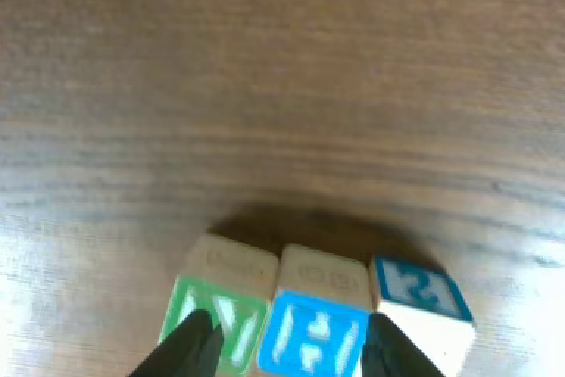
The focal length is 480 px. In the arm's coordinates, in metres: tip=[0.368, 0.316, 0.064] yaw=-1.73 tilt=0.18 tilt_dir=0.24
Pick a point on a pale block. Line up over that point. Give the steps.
Pale block: pixel (415, 293)
Going straight down, the gripper lands at: (301, 206)
Error right in the image: about 0.037 m
Error up in the image: about -0.021 m
Image right, in the arm's axes = (cos(yaw), sin(yaw)) = (cos(-1.73), sin(-1.73)) = (-0.159, -0.987)
Image up, in the arm's axes = (-sin(yaw), cos(yaw)) = (0.987, -0.159)
Move = error right * image right + error up * image up = 0.037 * (-0.159, -0.987) + (-0.021) * (0.987, -0.159) = (-0.027, -0.033) m
Goal = tip + move = (0.368, 0.316) + (-0.027, -0.033) = (0.341, 0.283) m
Length of the move = sqrt((-0.027)^2 + (-0.033)^2) = 0.043 m
Lined up before moving (within 0.02 m)? 0.043 >= 0.02, so no
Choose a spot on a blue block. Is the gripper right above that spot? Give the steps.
Blue block: pixel (317, 330)
Going straight down, the gripper lands at: (301, 206)
Error right in the image: about 0.007 m
Error up in the image: about -0.028 m
Image right, in the arm's axes = (cos(yaw), sin(yaw)) = (cos(-1.73), sin(-1.73)) = (-0.159, -0.987)
Image up, in the arm's axes = (-sin(yaw), cos(yaw)) = (0.987, -0.159)
Move = error right * image right + error up * image up = 0.007 * (-0.159, -0.987) + (-0.028) * (0.987, -0.159) = (-0.029, -0.002) m
Goal = tip + move = (0.368, 0.316) + (-0.029, -0.002) = (0.339, 0.314) m
Length of the move = sqrt((-0.029)^2 + (-0.002)^2) = 0.029 m
Lined up (within 0.02 m)? 0.029 >= 0.02, so no
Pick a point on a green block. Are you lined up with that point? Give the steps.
Green block: pixel (239, 309)
Going straight down, the gripper lands at: (301, 206)
Error right in the image: about -0.017 m
Error up in the image: about -0.022 m
Image right, in the arm's axes = (cos(yaw), sin(yaw)) = (cos(-1.73), sin(-1.73)) = (-0.159, -0.987)
Image up, in the arm's axes = (-sin(yaw), cos(yaw)) = (0.987, -0.159)
Move = error right * image right + error up * image up = -0.017 * (-0.159, -0.987) + (-0.022) * (0.987, -0.159) = (-0.019, 0.020) m
Goal = tip + move = (0.368, 0.316) + (-0.019, 0.020) = (0.349, 0.336) m
Length of the move = sqrt((-0.019)^2 + 0.020^2) = 0.028 m
Lined up (within 0.02 m)? 0.028 >= 0.02, so no
